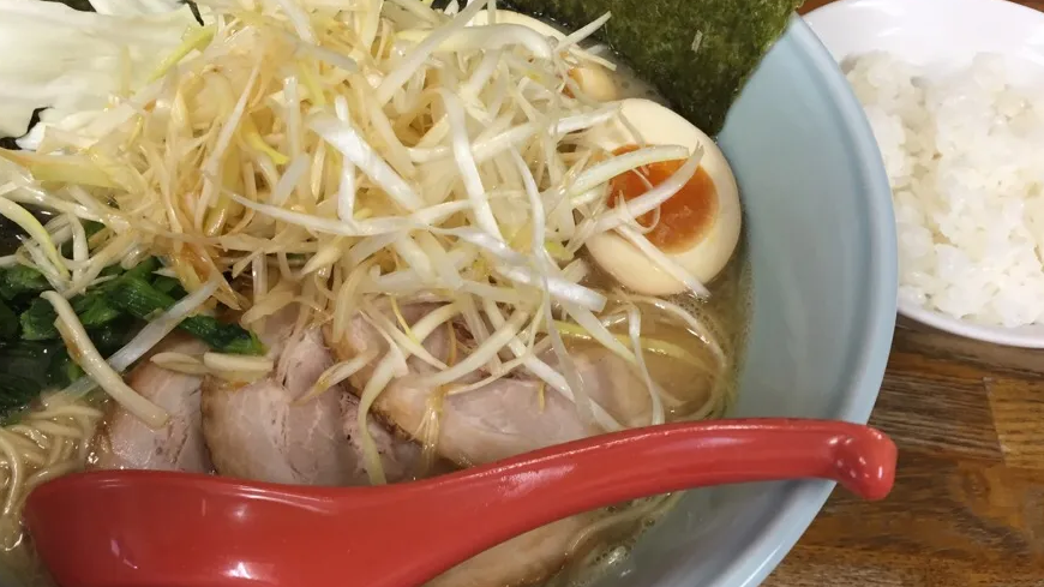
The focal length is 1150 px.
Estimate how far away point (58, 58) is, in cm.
27.5
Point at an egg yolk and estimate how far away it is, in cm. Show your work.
Pixel: (676, 208)
Edges: (615, 153), (707, 228)
Span in the image = √((707 − 615)² + (228 − 153)²) = 119 px
True span ≈ 2.8 cm
Distance from the camera = focal length × true span ÷ span in the image = 1150 × 2.8 ÷ 119 = 27.1 cm
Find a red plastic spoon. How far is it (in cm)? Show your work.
Pixel: (387, 527)
Edges: (51, 569), (891, 443)
Span in the image = √((891 − 51)² + (569 − 443)²) = 849 px
True span ≈ 15.4 cm
Distance from the camera = focal length × true span ÷ span in the image = 1150 × 15.4 ÷ 849 = 20.9 cm
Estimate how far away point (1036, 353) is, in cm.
30.2
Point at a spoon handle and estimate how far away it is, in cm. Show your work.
Pixel: (641, 473)
Edges: (396, 513), (886, 437)
Span in the image = √((886 − 396)² + (513 − 437)²) = 496 px
True span ≈ 8.9 cm
Distance from the camera = focal length × true span ÷ span in the image = 1150 × 8.9 ÷ 496 = 20.6 cm
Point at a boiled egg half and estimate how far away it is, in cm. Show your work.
Pixel: (681, 215)
Edges: (654, 102), (681, 289)
Span in the image = √((681 − 654)² + (289 − 102)²) = 189 px
True span ≈ 4.5 cm
Distance from the camera = focal length × true span ÷ span in the image = 1150 × 4.5 ÷ 189 = 27.4 cm
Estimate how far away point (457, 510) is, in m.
0.208
